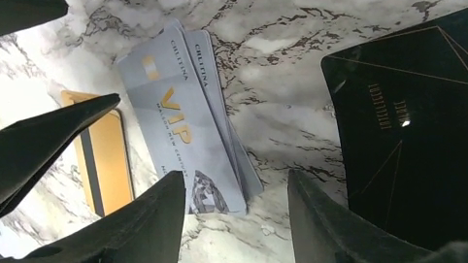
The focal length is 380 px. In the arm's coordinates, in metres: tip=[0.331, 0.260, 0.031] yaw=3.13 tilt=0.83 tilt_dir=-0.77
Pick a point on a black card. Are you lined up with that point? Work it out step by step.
Black card: pixel (446, 148)
Where the gripper would land if lowered straight down: (261, 165)
Gap right in the picture ≈ 0.070 m
Gap up in the picture ≈ 0.026 m
Picture right, in the arm's axes = (cos(yaw), sin(yaw)) = (cos(3.13), sin(3.13)) = (-1.000, 0.012)
Picture up, in the arm's axes = (-sin(yaw), cos(yaw)) = (-0.012, -1.000)
Move = gap right × picture right + gap up × picture up = 0.070 × (-1.000, 0.012) + 0.026 × (-0.012, -1.000) = (-0.070, -0.025) m
New position = tip + move = (0.331, 0.260) + (-0.070, -0.025) = (0.261, 0.235) m
Distance to move = √((-0.070)² + (-0.025)²) = 0.074 m
Lined up (within 0.02 m)? 0.074 ≥ 0.02, so no
